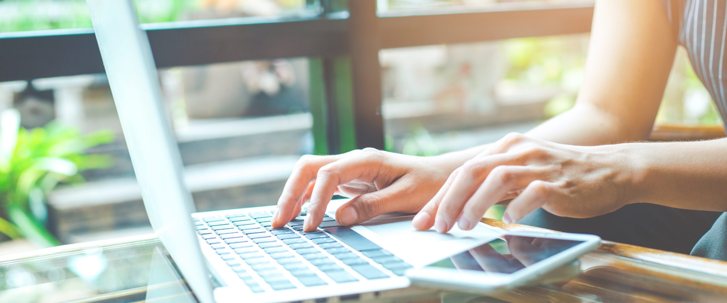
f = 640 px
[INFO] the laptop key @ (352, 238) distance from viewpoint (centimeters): 52.3
